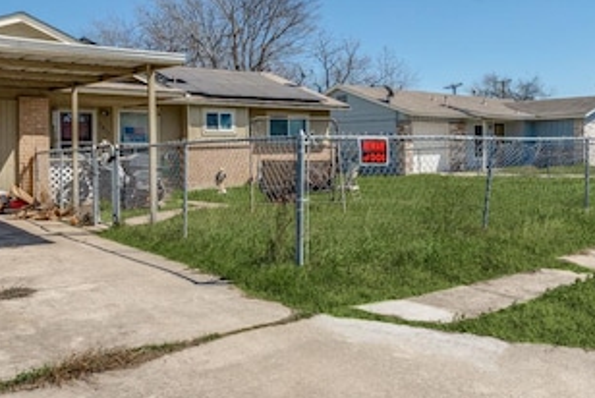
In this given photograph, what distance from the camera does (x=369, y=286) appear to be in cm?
597

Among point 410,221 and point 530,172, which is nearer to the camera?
point 410,221

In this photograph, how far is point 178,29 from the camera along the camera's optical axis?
35903 mm

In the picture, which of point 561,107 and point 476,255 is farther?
point 561,107

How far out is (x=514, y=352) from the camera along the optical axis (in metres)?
4.14

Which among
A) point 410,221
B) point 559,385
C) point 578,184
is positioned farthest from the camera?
point 578,184

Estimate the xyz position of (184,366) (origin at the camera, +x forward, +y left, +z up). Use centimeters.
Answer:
(410, 69, -103)

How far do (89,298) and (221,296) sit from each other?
118cm

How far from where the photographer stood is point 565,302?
5.22m

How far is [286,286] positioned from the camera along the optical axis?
233 inches

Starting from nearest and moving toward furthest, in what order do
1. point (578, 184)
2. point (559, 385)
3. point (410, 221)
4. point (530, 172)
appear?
point (559, 385) < point (410, 221) < point (578, 184) < point (530, 172)

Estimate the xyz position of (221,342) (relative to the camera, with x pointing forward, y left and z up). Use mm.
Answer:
(4525, 512, -987)

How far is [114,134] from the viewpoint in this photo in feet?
53.6

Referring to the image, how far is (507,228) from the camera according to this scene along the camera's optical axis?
8297mm

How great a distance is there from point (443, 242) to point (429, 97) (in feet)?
90.2

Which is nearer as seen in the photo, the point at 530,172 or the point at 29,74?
the point at 29,74

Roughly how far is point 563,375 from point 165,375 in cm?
236

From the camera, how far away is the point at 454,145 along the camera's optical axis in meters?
28.3

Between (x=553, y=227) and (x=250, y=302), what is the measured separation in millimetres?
4785

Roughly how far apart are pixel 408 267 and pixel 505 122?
103 feet

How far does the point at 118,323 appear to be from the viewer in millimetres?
5084

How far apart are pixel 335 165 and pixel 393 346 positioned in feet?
35.9

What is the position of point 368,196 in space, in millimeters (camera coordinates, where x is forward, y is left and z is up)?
(14401, -1622, 75)
